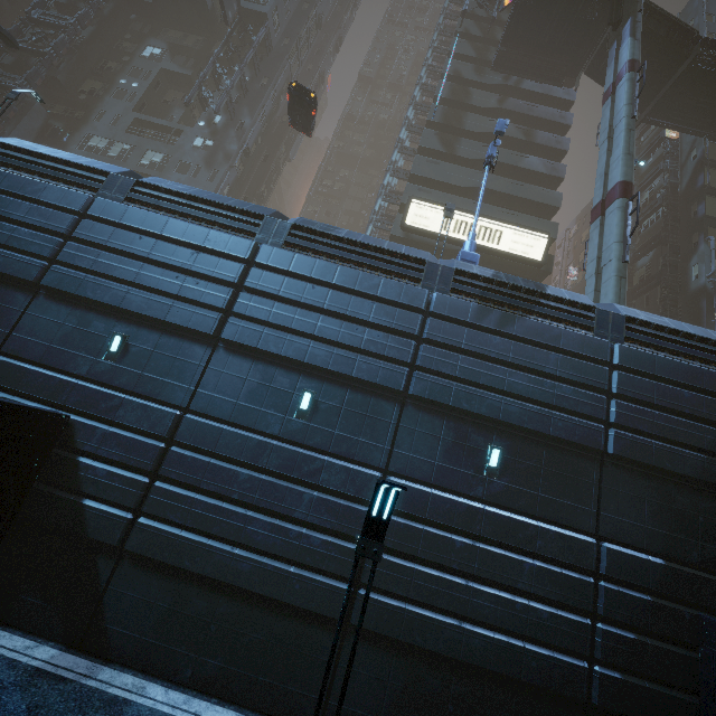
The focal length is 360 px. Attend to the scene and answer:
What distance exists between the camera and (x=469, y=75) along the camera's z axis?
31.9 metres

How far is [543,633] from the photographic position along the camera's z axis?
8.85 metres

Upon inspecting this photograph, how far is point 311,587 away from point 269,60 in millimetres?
44189

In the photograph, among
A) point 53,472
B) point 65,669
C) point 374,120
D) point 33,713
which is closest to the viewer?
point 33,713

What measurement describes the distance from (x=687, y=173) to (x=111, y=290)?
42.8 m

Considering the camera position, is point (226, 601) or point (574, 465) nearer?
point (226, 601)

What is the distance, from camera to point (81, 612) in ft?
28.7

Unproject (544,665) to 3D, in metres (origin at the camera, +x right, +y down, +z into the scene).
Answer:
(4.50, 7.42, 8.65)

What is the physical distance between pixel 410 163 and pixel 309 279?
60.2 m

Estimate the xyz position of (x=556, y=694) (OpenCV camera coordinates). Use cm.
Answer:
(474, 802, 854)

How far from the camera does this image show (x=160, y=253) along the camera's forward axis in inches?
461

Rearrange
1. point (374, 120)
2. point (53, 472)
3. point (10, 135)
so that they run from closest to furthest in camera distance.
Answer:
point (53, 472)
point (10, 135)
point (374, 120)

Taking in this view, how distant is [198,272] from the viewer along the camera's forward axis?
11.6 metres

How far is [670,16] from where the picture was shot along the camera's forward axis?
82.1 feet

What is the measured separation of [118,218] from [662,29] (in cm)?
3657

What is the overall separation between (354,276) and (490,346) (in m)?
4.88

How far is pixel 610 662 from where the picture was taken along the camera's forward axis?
28.6ft

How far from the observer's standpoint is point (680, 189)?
30.7 m

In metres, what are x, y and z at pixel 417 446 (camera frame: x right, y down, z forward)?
(1.73, 2.57, 10.34)

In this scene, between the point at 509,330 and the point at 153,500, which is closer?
the point at 153,500

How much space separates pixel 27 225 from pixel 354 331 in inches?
451

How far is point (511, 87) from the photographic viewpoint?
31.9 m

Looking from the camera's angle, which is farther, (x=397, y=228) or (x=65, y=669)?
(x=397, y=228)
